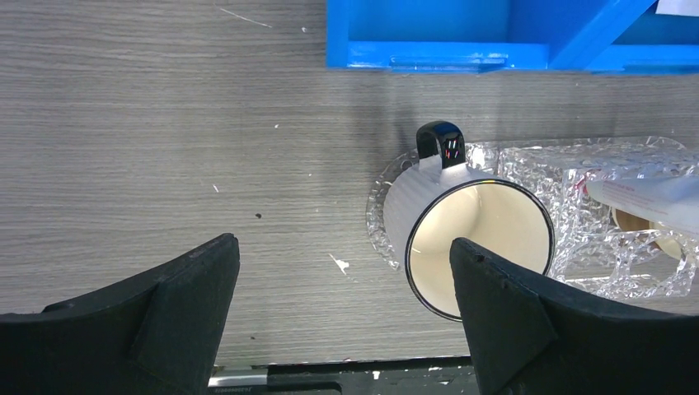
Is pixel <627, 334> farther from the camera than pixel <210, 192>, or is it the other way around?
Pixel <210, 192>, by depth.
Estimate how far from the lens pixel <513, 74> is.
It's 27.8 centimetres away.
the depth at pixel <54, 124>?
It's 26.3 centimetres away.
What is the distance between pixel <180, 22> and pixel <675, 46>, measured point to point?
About 33.2 centimetres apart.
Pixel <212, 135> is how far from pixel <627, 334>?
About 27.4 centimetres.
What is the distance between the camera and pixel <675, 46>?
22.7 centimetres or so.
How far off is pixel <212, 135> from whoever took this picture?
27.3 centimetres.
